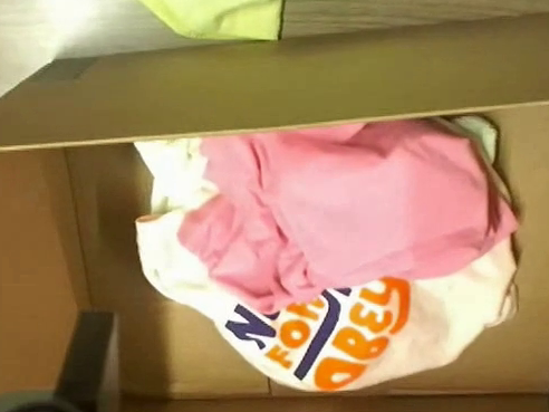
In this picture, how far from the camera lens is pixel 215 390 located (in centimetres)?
82.7

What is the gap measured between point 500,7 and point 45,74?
0.377m

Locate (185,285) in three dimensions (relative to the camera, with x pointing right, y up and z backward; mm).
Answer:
(-80, -71, -721)

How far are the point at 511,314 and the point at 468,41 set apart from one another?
0.286 metres

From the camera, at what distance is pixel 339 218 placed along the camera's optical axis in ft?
2.173

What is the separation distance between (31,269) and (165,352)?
231mm

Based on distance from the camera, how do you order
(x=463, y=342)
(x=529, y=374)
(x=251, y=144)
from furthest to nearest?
(x=529, y=374) → (x=463, y=342) → (x=251, y=144)

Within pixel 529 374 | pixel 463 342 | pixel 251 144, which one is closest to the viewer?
pixel 251 144

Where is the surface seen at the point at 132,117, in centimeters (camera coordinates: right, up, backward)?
(-8.9, 5.5, -50.2)

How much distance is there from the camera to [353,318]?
0.714m

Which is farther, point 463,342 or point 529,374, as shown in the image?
point 529,374

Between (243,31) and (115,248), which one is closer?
(243,31)

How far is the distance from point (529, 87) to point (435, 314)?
316 millimetres

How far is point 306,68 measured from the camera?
23.15 inches

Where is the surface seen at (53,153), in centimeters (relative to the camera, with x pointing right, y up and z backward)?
(-19.3, 4.6, -69.8)

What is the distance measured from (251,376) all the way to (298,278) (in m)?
0.172

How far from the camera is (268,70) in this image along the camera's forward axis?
59.2 centimetres

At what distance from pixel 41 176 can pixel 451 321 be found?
38.0 centimetres

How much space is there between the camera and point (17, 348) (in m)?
0.582

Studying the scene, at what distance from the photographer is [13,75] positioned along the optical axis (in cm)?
72.7

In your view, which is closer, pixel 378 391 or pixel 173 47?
pixel 173 47

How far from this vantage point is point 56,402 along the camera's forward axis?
11.5cm

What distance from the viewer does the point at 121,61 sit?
2.226 ft
